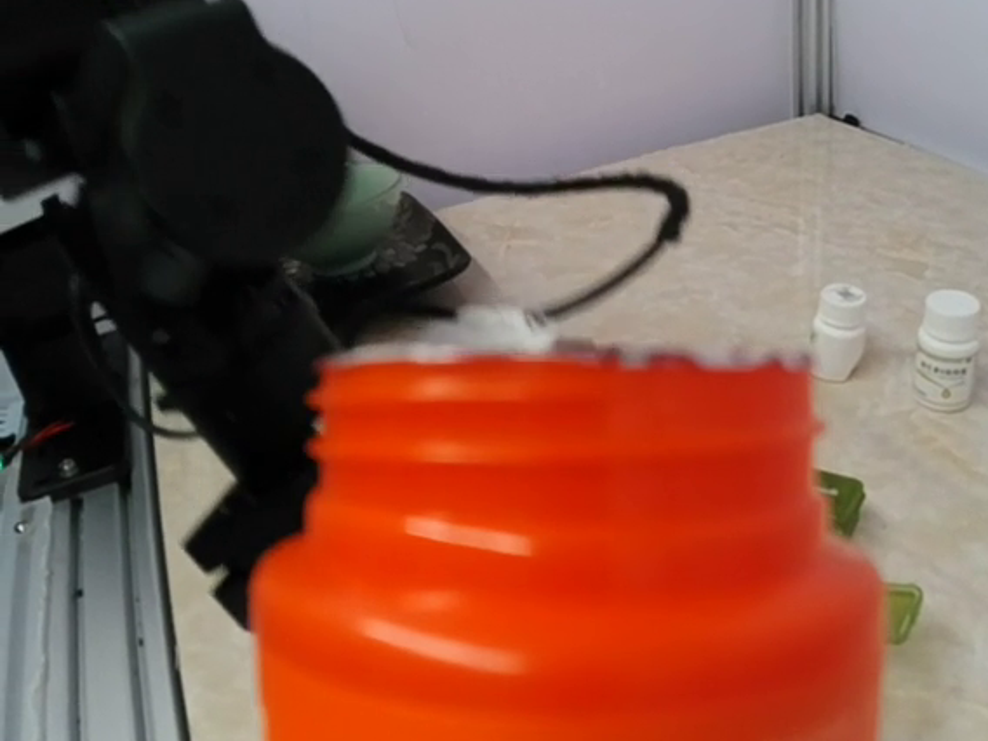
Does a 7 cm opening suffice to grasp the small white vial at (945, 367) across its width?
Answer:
Yes
